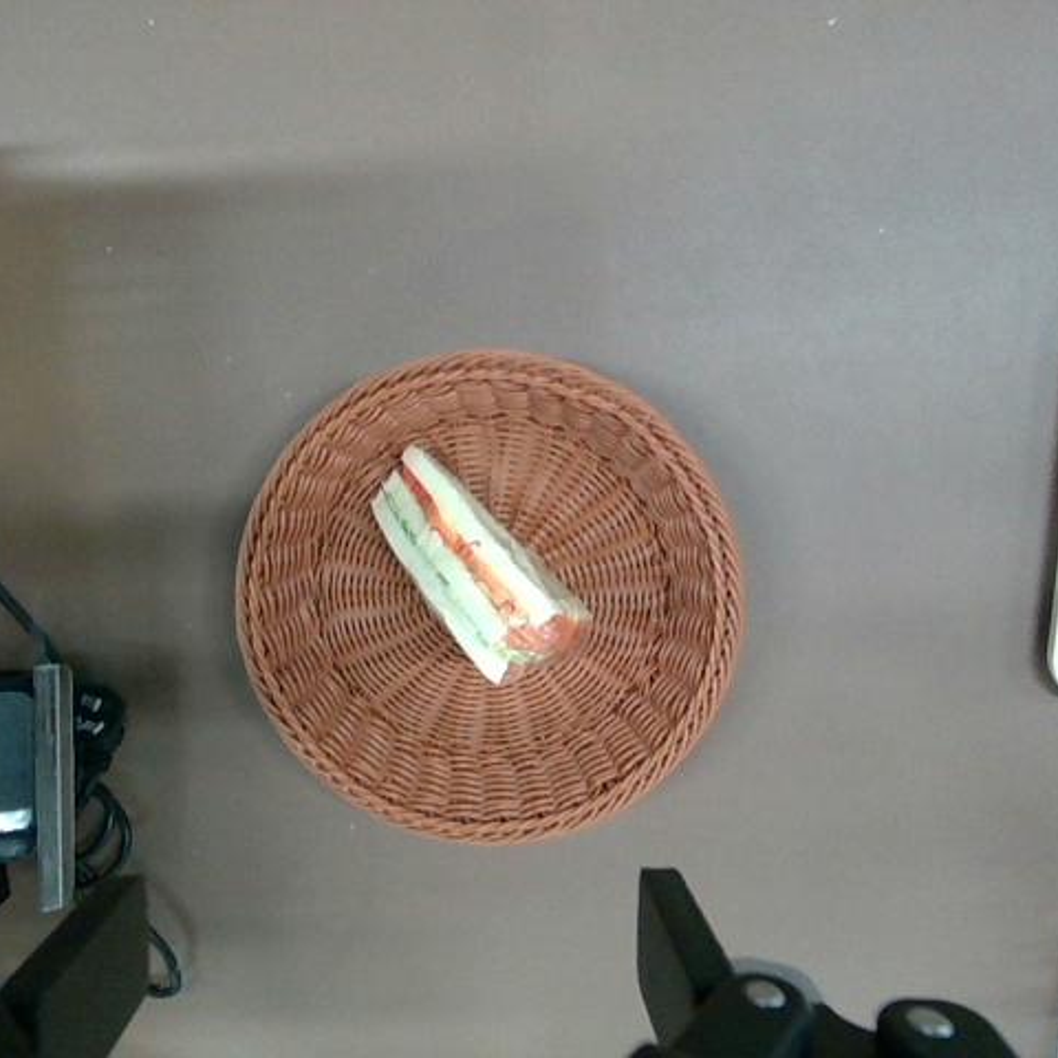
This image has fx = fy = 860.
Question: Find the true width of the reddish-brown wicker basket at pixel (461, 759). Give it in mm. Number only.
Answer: 289

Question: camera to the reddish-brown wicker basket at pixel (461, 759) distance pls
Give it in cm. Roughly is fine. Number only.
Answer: 55

